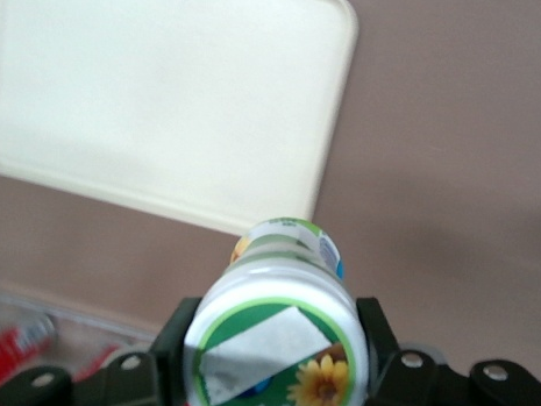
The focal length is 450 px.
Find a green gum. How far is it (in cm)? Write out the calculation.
Location: (278, 344)
Edge pixels: (189, 327), (361, 327)
Size in pixels = 361 - 189 = 172 px
True size ~ 4.8 cm
Distance from the camera = focal length * true size / size in pixels = 450 * 4.8 / 172 = 12.6 cm
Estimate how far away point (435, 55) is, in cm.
44.5
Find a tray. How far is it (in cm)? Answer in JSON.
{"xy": [154, 76], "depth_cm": 46.9}
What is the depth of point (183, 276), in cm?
51.9
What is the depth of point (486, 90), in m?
0.448
